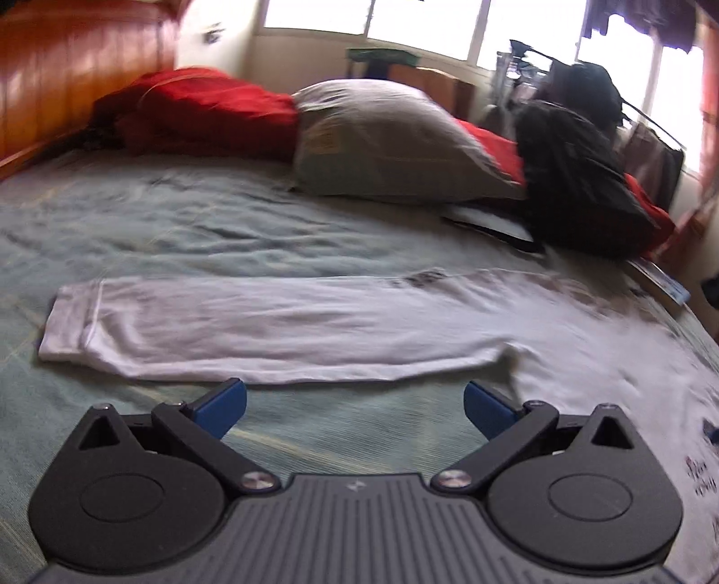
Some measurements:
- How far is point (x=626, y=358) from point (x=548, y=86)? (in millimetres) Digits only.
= 1656
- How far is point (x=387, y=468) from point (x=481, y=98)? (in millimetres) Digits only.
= 2229
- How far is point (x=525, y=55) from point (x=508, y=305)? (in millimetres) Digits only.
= 1746
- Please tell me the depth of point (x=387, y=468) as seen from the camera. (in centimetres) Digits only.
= 18.0
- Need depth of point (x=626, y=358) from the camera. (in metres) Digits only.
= 0.326
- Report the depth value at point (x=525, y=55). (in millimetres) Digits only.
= 1247
